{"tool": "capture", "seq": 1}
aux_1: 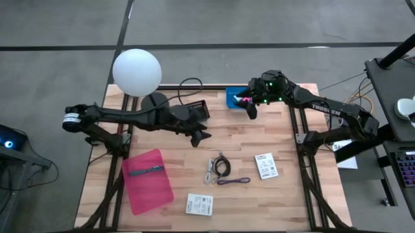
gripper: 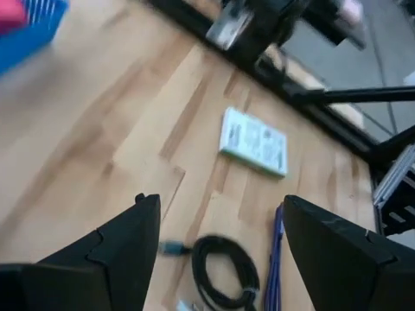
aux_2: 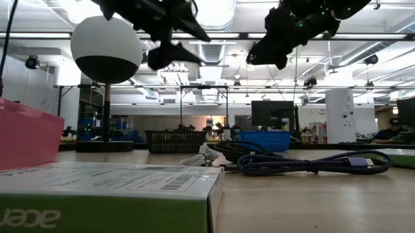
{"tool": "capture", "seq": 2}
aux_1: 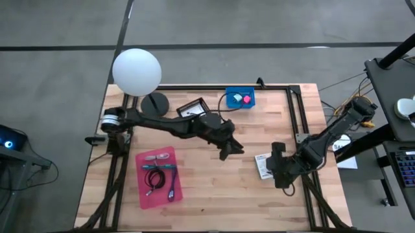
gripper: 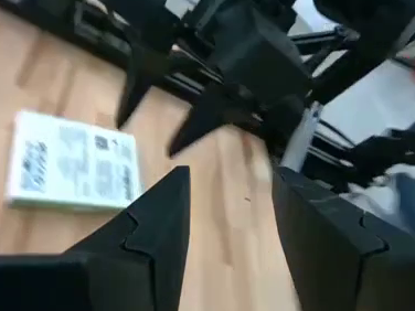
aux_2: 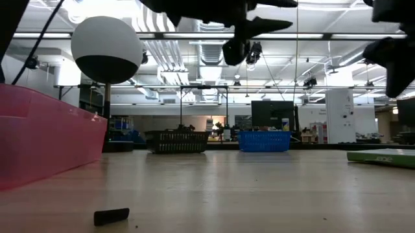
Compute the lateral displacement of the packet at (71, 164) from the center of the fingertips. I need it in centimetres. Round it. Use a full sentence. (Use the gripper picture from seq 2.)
Laterally, the packet at (71, 164) lies away from the gripper tips by 13 cm left.
